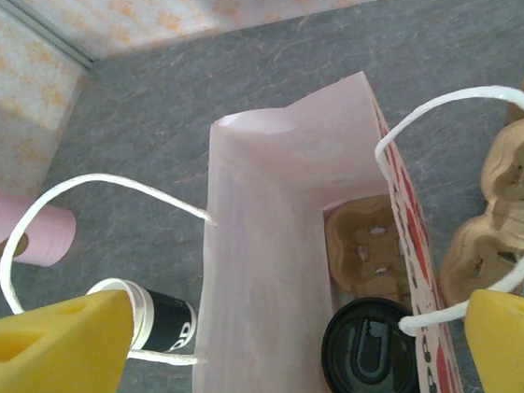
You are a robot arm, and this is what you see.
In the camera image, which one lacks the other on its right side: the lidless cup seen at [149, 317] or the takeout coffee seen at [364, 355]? The takeout coffee
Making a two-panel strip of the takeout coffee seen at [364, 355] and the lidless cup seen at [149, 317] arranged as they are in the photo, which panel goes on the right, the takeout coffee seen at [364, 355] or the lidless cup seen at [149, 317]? The takeout coffee
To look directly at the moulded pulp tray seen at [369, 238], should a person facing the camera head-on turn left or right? Left
